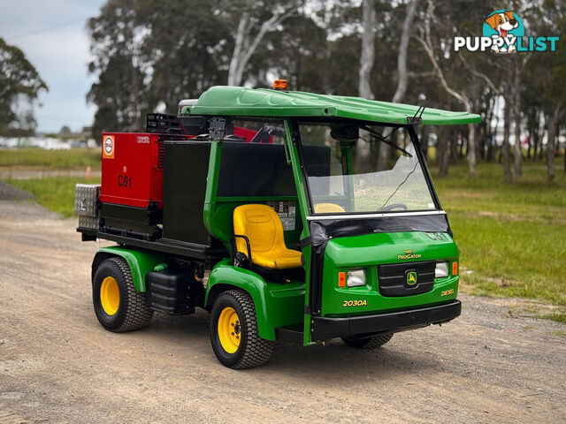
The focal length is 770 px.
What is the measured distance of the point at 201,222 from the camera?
7402 millimetres

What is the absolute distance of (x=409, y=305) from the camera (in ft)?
21.8

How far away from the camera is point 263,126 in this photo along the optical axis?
25.6 feet

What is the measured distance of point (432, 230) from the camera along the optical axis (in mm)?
7008

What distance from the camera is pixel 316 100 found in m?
6.70

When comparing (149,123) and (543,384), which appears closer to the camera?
(543,384)

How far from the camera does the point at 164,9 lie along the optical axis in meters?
52.7

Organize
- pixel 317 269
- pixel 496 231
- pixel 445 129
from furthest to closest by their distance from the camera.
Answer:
pixel 445 129, pixel 496 231, pixel 317 269

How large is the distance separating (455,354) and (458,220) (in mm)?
12899

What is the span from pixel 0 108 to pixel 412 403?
183ft

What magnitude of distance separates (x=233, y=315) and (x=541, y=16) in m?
35.3

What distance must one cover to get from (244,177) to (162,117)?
61.6 inches

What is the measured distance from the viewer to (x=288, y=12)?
45688mm

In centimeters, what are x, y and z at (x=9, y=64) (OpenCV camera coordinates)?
(-1960, -1061, 5522)

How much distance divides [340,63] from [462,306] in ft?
132

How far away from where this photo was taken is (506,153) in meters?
39.6

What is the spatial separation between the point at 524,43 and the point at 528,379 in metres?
32.4

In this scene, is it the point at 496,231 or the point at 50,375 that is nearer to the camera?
the point at 50,375

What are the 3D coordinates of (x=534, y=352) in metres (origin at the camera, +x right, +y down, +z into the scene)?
(2.57, 1.44, 7.88)

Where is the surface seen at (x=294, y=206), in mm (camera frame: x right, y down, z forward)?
(111, -58, 7762)

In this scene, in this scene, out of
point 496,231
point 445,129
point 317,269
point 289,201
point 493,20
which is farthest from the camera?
point 445,129

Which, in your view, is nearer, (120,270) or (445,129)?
(120,270)

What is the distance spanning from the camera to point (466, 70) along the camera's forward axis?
4347 cm
